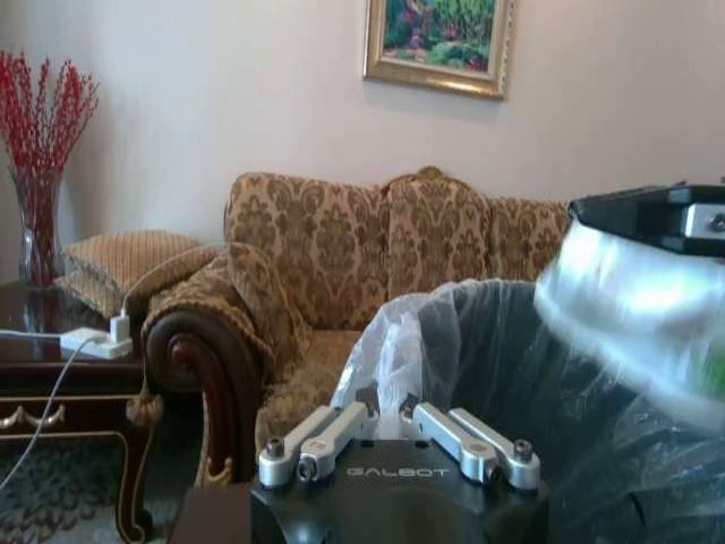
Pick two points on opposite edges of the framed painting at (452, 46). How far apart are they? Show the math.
Physical span ~ 79.9 cm
Endpoints: (365, 41), (508, 50)
Apparent span = sqrt((508 - 365)**2 + (50 - 41)**2) = 143 px
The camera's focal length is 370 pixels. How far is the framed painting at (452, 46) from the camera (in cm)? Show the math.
Depth = focal length * physical span / apparent span = 370 * 79.9 / 143 = 206.7 cm
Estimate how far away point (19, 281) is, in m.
1.663
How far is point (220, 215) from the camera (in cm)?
190.0
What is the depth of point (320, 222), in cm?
170.8
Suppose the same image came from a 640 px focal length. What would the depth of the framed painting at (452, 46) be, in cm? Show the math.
Depth = focal length * physical span / apparent span = 640 * 79.9 / 143 = 357.6 cm
